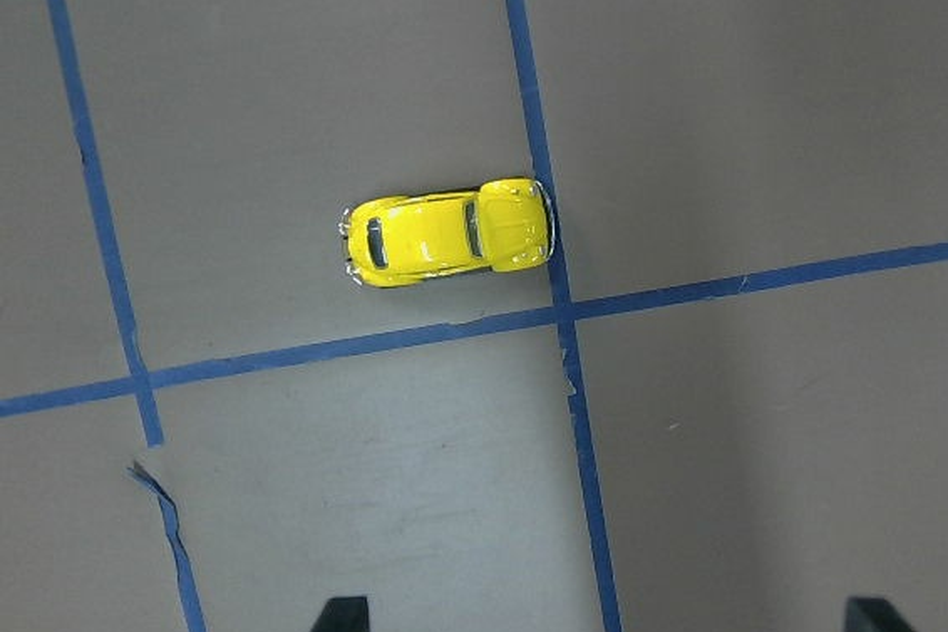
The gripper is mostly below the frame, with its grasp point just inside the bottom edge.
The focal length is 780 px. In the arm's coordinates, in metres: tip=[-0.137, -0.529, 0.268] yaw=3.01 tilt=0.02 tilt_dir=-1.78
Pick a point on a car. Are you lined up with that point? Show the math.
Car: pixel (448, 233)
Going straight down, the gripper lands at: (565, 393)
Offset right in the picture ≈ -0.058 m
Offset up in the picture ≈ 0.089 m
Picture right, in the arm's axes = (cos(yaw), sin(yaw)) = (cos(3.01), sin(3.01)) = (-0.991, 0.131)
Picture up, in the arm's axes = (-sin(yaw), cos(yaw)) = (-0.131, -0.991)
Move = offset right · picture right + offset up · picture up = -0.058 · (-0.991, 0.131) + 0.089 · (-0.131, -0.991) = (0.046, -0.096) m
Target = tip + move = (-0.137, -0.529) + (0.046, -0.096) = (-0.091, -0.625) m
Distance to move = √(0.046² + (-0.096)²) = 0.106 m
Lined up (within 0.02 m)? 0.106 ≥ 0.02, so no
